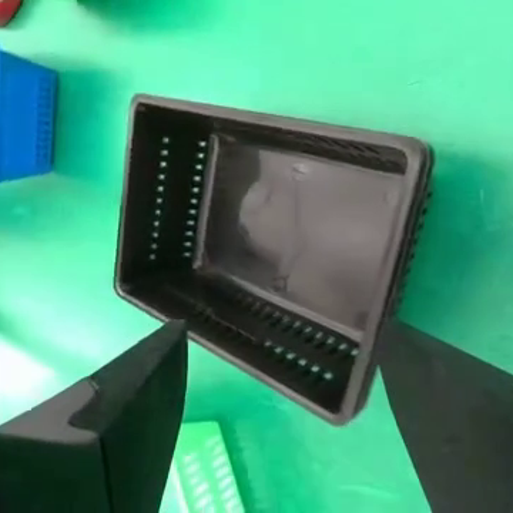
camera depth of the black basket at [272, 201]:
26 cm
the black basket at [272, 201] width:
11 cm
